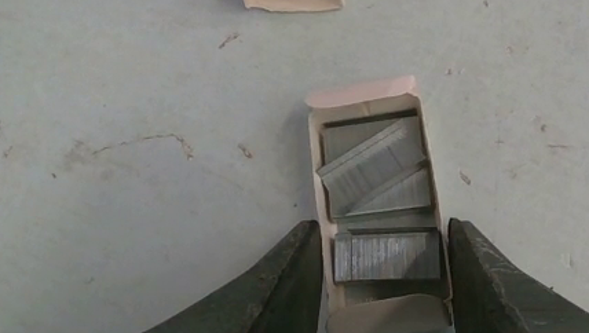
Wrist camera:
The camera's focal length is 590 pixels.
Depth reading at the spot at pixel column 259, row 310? The spot at pixel column 259, row 310 lies at roughly 9.0 cm from the camera.
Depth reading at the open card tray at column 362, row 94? The open card tray at column 362, row 94 lies at roughly 15.4 cm from the camera.
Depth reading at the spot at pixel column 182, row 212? The spot at pixel column 182, row 212 lies at roughly 17.3 cm from the camera.
